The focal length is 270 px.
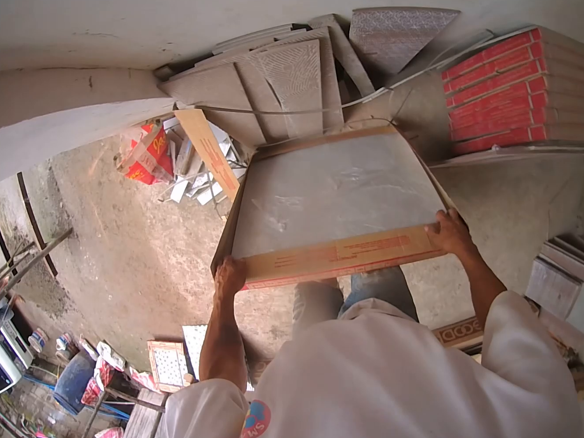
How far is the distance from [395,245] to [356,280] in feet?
0.411

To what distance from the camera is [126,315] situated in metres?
1.921

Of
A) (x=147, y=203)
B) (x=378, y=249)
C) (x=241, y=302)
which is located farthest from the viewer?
(x=241, y=302)

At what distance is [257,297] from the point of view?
1523mm

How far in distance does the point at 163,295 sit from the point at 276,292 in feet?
2.683

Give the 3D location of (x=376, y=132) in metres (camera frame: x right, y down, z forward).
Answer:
(0.329, -0.347, 0.999)

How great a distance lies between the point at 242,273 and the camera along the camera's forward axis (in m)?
0.617

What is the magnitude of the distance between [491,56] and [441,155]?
1.850 ft

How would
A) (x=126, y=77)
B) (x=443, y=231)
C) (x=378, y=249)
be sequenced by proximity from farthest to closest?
1. (x=378, y=249)
2. (x=443, y=231)
3. (x=126, y=77)

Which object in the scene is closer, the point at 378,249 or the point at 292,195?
the point at 378,249

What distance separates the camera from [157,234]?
1.432 meters

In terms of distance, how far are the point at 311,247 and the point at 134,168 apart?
2.440 ft

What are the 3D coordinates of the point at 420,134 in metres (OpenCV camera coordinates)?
(0.539, -0.364, 1.022)

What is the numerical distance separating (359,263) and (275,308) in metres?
1.049

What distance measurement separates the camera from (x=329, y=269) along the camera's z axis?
0.637m

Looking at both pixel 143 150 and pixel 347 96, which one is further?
pixel 347 96

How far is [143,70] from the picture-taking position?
453 millimetres

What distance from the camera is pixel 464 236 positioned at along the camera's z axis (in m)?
0.493

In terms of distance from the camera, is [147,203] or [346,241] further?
[147,203]

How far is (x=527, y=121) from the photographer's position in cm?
47.3

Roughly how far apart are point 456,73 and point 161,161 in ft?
4.153

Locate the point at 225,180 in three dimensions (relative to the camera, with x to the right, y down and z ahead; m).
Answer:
(-0.256, -0.149, 1.018)

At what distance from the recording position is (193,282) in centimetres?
152.8
